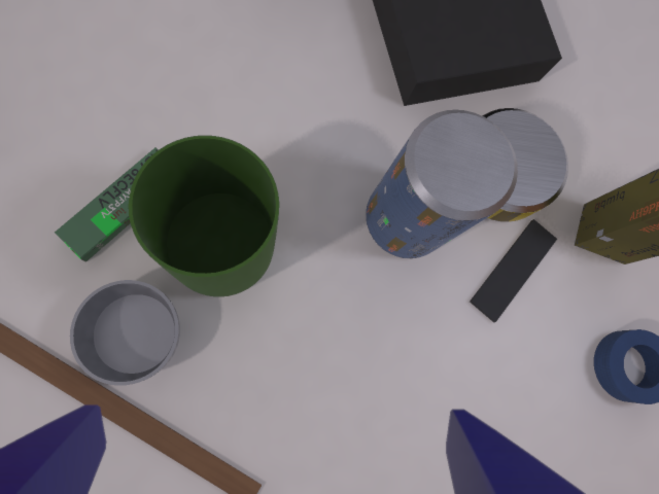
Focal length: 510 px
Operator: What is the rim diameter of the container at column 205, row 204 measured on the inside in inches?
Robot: 3.0
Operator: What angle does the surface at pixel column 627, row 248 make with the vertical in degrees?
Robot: 0
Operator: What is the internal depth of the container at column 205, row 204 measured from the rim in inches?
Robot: 3.8
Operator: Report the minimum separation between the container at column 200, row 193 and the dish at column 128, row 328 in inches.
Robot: 0.5
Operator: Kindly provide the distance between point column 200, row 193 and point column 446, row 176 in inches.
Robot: 7.3
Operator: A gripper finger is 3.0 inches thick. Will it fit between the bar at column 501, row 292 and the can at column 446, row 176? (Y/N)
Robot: N
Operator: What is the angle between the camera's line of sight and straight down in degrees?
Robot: 14
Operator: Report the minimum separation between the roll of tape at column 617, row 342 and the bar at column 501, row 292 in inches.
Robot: 3.0
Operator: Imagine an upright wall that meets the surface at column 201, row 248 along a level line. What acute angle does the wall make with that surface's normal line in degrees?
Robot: 0
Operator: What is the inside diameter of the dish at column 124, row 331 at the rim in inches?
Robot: 2.5
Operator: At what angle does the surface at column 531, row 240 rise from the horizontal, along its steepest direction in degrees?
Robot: 0
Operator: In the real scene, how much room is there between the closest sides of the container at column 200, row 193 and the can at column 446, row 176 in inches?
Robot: 2.8
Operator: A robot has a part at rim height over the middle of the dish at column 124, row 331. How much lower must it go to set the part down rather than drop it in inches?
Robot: 1.0
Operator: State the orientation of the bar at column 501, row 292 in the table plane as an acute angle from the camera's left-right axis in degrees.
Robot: 50
